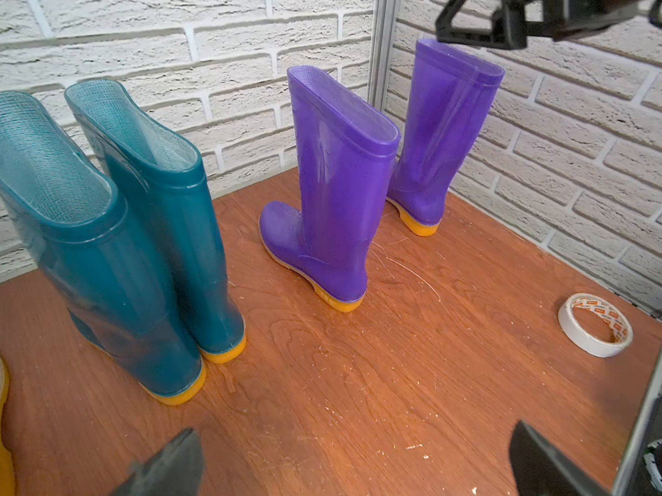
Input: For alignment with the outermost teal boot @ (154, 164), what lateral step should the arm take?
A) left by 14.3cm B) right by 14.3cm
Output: A
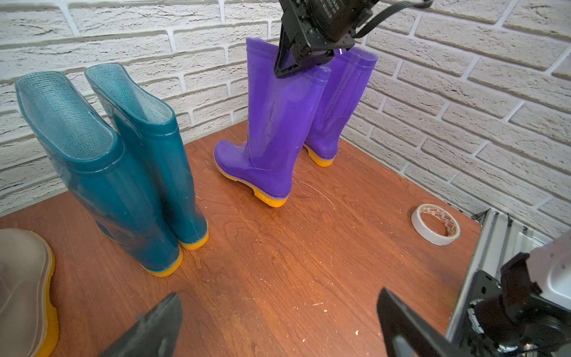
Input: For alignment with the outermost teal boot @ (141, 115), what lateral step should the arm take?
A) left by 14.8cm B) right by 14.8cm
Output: A
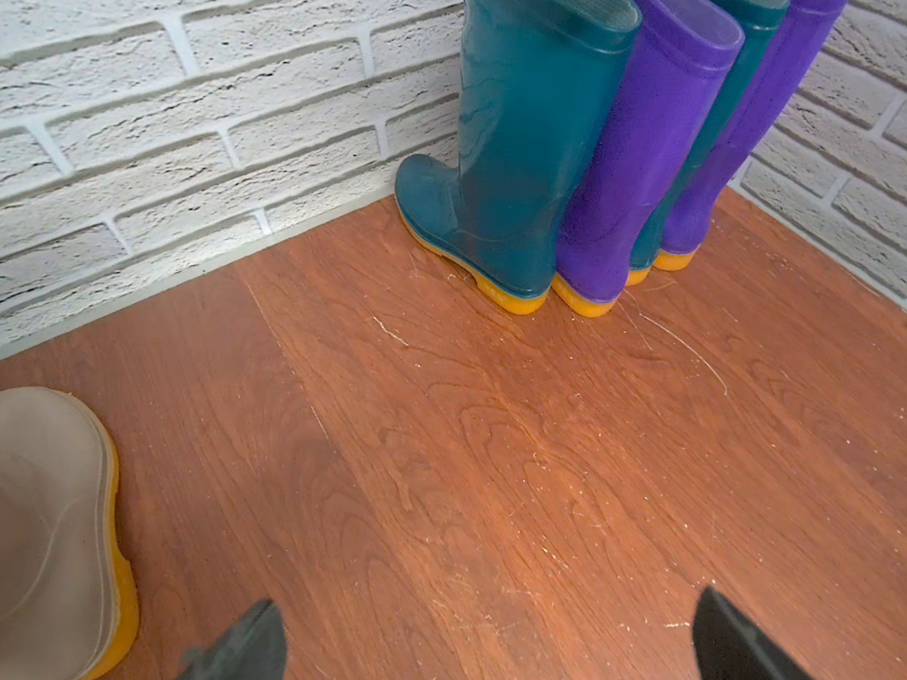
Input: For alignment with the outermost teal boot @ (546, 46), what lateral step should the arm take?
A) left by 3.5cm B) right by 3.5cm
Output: B
